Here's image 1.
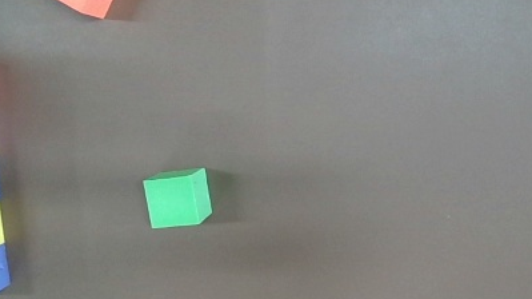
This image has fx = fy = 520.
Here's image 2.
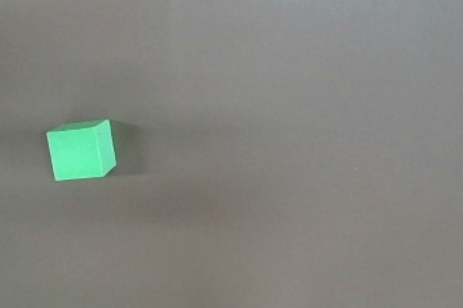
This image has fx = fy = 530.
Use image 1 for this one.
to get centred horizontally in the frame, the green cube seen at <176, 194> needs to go right.
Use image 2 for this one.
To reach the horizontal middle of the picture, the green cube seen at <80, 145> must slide right.
